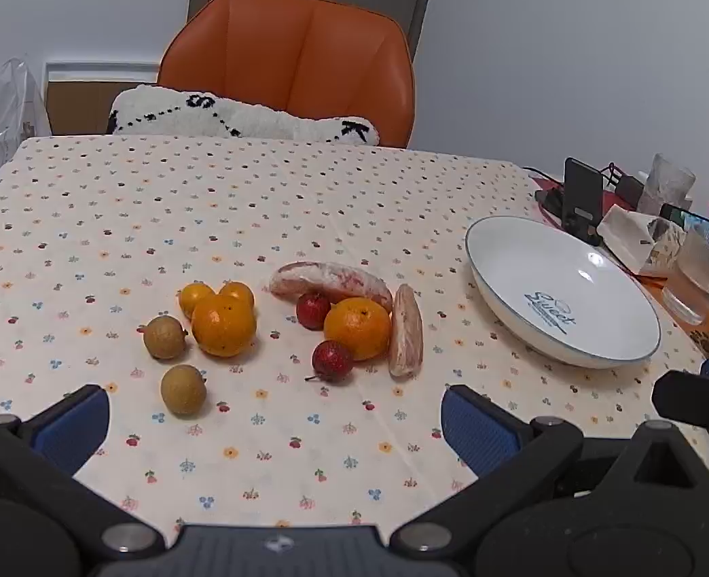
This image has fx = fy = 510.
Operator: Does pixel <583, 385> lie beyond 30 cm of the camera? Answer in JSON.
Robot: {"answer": true}
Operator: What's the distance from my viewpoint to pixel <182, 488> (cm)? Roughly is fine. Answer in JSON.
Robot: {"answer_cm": 23}
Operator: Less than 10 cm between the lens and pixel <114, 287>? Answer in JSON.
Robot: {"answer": false}
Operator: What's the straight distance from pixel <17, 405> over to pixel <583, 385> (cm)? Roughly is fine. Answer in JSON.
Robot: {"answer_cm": 40}
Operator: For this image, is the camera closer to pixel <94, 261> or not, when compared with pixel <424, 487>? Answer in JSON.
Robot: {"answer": false}
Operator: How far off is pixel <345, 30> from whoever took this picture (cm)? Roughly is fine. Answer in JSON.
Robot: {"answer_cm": 87}
